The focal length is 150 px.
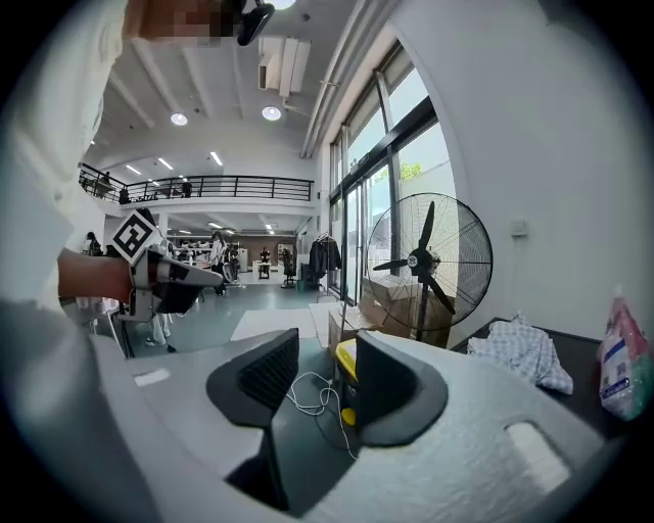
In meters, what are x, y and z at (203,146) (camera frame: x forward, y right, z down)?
(3.278, -3.687, -3.290)

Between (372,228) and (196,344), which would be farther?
(372,228)

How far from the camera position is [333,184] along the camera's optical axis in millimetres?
3969

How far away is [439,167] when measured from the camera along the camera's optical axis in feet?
3.727

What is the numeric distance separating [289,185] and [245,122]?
239.0cm

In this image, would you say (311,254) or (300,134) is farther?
(300,134)

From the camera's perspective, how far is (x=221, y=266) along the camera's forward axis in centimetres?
318.2

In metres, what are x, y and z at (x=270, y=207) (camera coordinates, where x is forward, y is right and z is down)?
(4.446, -1.737, -1.484)

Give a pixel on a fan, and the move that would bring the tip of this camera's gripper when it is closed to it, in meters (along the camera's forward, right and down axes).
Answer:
[429,262], offset (0.641, 0.566, -0.021)

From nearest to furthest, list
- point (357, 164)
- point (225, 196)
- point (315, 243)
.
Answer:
point (357, 164), point (315, 243), point (225, 196)

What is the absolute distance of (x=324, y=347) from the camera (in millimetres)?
1564

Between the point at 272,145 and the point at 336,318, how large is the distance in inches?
205.99

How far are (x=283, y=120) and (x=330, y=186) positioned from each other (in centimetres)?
251.6

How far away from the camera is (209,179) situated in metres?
3.885

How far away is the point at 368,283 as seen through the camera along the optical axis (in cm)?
157.2

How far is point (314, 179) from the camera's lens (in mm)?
4815

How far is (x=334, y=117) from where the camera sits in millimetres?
3000

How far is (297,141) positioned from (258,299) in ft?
15.879
